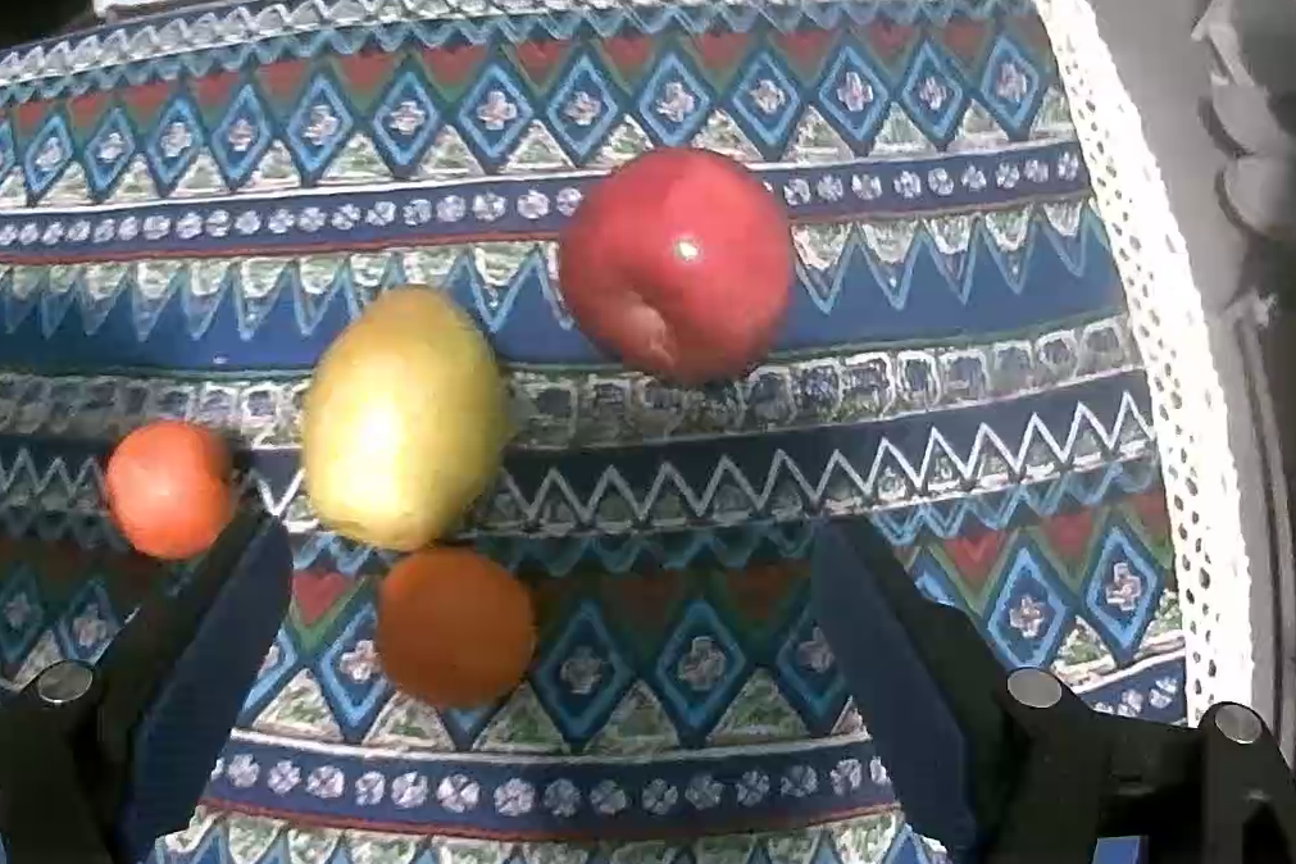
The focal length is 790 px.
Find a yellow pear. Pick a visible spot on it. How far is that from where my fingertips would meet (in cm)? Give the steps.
Where the fingertips would meet: at (559, 537), depth ≈ 12.9 cm
Yellow pear: at (404, 412), depth ≈ 21.2 cm
Forward = object depth − fingertip depth = 21.2 − 12.9 = 8.3 cm
Right of the fingertips ≈ -4.1 cm
Down from the fingertips ≈ -1.1 cm
Straight-line distance = √(forward² + right² + down²) = √(8.3² + (-4.1)² + (-1.1)²) = 9.3 cm
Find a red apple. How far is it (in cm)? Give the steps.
Location: (674, 257)
Edges: (576, 217), (785, 307)
Size in pixels = √((785 − 576)² + (307 − 217)²) = 228 px
Physical size ≈ 6.6 cm
Depth = focal length × physical size / size in pixels = 790 × 6.6 / 228 = 22.9 cm
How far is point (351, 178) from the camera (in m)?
0.306
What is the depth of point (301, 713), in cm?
22.3
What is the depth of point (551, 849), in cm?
19.5
